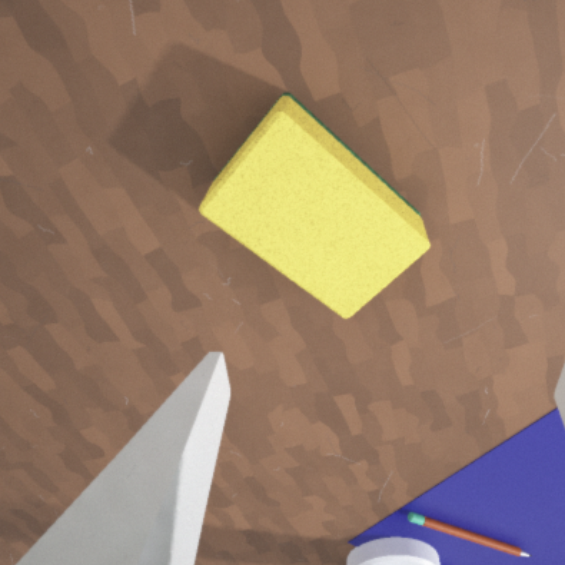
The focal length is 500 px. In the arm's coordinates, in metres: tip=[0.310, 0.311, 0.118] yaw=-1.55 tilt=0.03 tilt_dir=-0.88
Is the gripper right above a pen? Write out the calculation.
Pen: at (465, 534)
Where the gripper would land: (372, 212)
Error right in the picture ≈ 0.096 m
Error up in the picture ≈ -0.327 m
Picture right, in the arm's axes = (cos(yaw), sin(yaw)) = (cos(-1.55), sin(-1.55)) = (0.021, -1.000)
Picture up, in the arm's axes = (-sin(yaw), cos(yaw)) = (1.000, 0.021)
Move = error right × picture right + error up × picture up = 0.096 × (0.021, -1.000) + (-0.327) × (1.000, 0.021) = (-0.325, -0.103) m
Goal = tip + move = (0.310, 0.311) + (-0.325, -0.103) = (-0.015, 0.208) m
Distance to move = √((-0.325)² + (-0.103)²) = 0.341 m
Lined up (within 0.02 m)? 0.341 ≥ 0.02, so no
